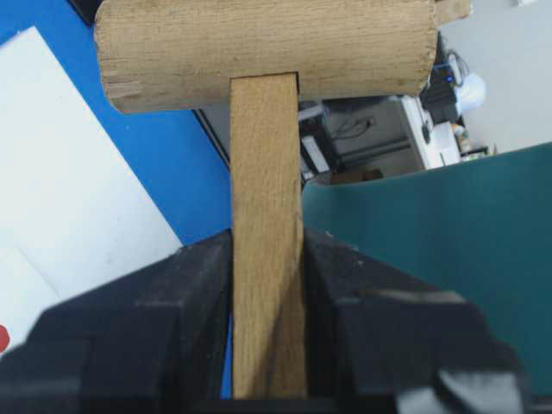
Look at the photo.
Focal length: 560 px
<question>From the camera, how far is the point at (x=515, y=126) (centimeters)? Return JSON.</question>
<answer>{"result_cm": 171.9}</answer>
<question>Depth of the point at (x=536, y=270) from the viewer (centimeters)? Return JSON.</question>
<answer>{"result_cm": 53.1}</answer>
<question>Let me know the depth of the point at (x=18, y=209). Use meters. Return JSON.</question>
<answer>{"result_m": 0.369}</answer>
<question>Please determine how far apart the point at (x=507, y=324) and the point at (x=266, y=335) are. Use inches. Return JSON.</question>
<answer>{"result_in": 17.6}</answer>
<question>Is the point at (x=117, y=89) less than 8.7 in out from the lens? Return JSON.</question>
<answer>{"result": true}</answer>
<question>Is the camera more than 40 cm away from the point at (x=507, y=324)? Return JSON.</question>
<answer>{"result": true}</answer>
